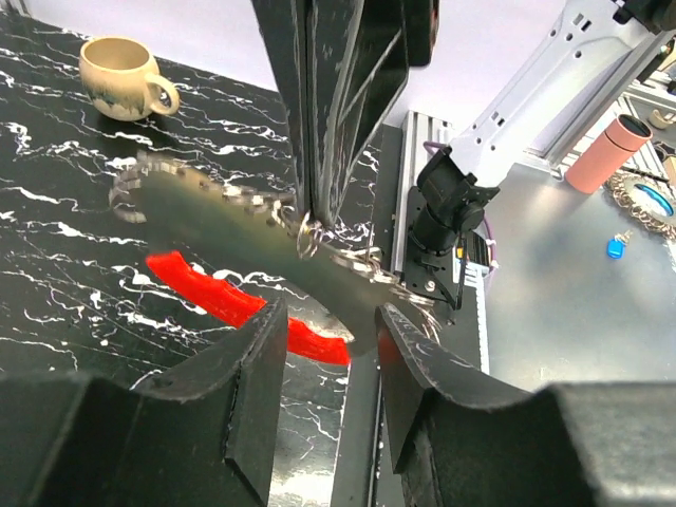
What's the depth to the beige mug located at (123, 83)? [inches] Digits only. 21
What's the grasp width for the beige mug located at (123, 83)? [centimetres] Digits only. 10
